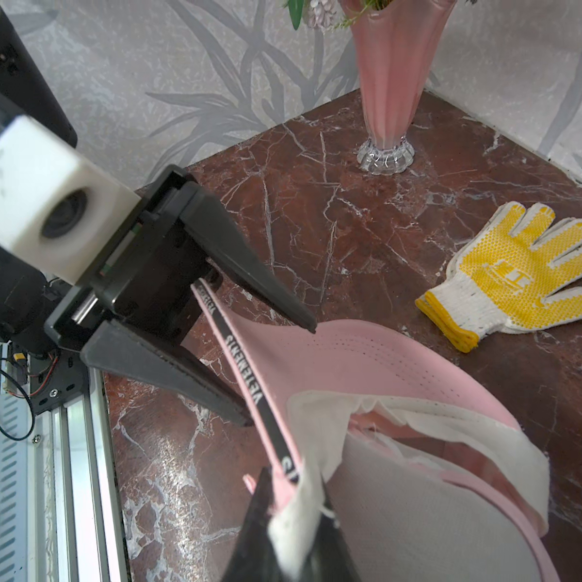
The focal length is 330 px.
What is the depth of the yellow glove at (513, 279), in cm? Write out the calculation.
True span ≈ 15.5 cm
Edge pixels: (495, 212), (528, 331)
Span in pixels = √((528 − 495)² + (331 − 212)²) = 123 px
Depth = focal length × true span / span in pixels = 330 × 15.5 / 123 = 41.6 cm
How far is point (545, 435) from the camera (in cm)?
31.5
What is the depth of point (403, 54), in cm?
39.5
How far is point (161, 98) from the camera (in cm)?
61.2
